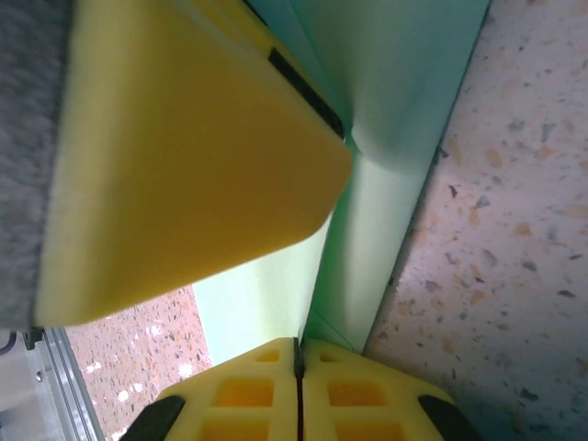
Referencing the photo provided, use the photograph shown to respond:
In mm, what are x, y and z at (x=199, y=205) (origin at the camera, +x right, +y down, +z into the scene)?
(-9, -2, 33)

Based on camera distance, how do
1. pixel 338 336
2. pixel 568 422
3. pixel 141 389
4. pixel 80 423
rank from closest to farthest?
pixel 568 422 < pixel 338 336 < pixel 141 389 < pixel 80 423

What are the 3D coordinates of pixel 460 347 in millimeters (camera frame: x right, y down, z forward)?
(32, 24, 68)

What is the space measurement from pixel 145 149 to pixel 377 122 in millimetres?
59

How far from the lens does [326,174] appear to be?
0.047m

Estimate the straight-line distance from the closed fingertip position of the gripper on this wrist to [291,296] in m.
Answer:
0.016

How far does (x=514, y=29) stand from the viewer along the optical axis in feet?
0.190

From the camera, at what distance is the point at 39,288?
0.029m

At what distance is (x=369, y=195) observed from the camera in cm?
7.8

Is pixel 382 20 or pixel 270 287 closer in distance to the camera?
pixel 382 20

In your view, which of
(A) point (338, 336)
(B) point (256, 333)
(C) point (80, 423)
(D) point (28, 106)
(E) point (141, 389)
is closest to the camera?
(D) point (28, 106)

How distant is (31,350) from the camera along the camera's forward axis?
1.204 feet

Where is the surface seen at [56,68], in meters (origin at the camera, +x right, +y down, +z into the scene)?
(-0.015, -0.010, 0.022)

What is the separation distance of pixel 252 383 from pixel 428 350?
36 millimetres

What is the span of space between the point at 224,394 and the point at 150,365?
0.393 ft

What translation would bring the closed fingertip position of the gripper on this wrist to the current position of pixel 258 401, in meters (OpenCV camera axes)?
(-0.009, 0.001, -0.021)

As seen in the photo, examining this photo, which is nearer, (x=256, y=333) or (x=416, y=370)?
(x=416, y=370)

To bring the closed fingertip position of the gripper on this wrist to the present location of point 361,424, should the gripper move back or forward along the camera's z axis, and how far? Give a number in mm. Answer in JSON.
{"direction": "back", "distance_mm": 35}

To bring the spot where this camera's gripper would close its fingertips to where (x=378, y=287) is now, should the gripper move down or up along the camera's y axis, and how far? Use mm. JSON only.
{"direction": "up", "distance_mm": 21}

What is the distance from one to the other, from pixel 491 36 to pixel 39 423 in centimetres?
49.4

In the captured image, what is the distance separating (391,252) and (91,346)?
23.3 centimetres

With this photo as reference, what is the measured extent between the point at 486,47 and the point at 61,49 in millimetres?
64

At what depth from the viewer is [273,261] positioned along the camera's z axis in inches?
3.96

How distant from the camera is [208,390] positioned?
0.065 metres

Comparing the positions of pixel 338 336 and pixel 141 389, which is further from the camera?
pixel 141 389

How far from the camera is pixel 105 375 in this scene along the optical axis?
219 millimetres

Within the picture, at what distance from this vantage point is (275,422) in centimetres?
5.6
